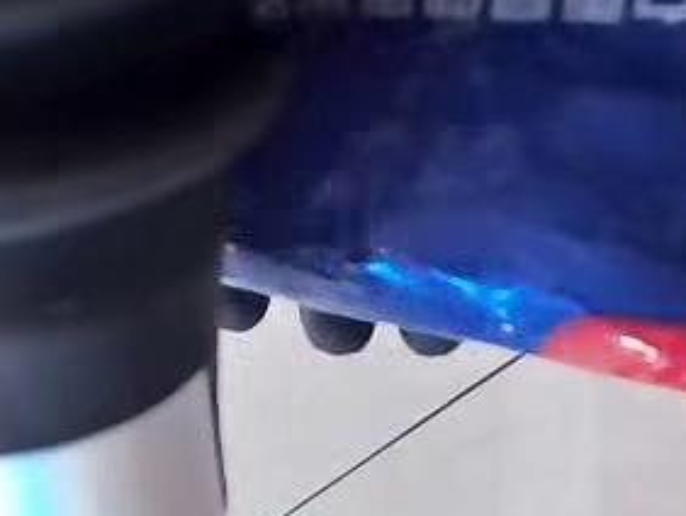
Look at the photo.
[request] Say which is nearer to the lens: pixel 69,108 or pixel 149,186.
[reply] Pixel 69,108, it seems.
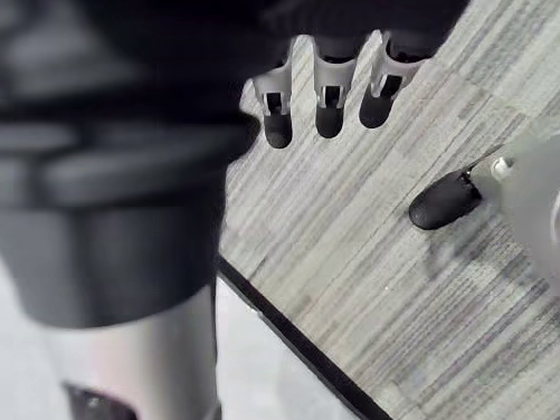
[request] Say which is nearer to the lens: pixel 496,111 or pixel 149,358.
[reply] Pixel 149,358, it seems.
